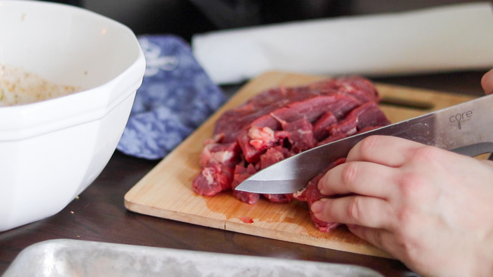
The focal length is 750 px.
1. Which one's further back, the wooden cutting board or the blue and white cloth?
blue and white cloth
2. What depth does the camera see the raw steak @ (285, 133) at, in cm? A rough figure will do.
73
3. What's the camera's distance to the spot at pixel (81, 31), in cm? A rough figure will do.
73
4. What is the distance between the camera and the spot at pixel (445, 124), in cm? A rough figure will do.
69
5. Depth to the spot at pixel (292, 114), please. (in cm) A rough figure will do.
75
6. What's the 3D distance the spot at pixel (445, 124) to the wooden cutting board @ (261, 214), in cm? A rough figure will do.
19
